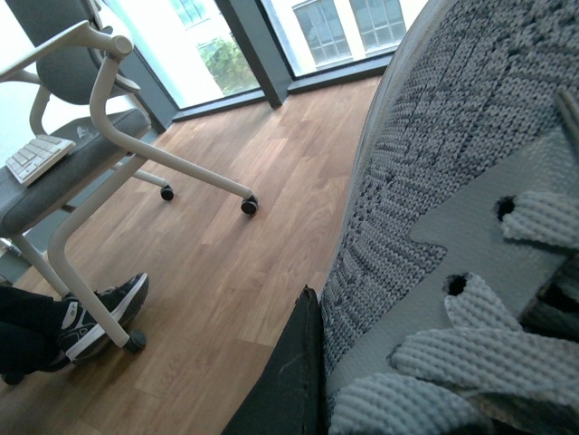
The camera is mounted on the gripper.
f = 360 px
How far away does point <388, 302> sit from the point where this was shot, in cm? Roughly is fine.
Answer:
Point <388, 302> is at a depth of 7 cm.
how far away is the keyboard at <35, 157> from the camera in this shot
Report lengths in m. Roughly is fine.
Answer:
In this image, the depth of the keyboard at <35, 157> is roughly 0.77 m.
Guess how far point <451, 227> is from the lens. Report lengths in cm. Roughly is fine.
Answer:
The estimated depth of point <451, 227> from the camera is 6 cm.
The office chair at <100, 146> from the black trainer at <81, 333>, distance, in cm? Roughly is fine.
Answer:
The distance separating the office chair at <100, 146> and the black trainer at <81, 333> is roughly 43 cm.
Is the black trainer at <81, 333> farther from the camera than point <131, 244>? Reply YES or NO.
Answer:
NO
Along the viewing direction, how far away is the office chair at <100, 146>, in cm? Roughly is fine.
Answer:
In this image, the depth of the office chair at <100, 146> is roughly 74 cm.
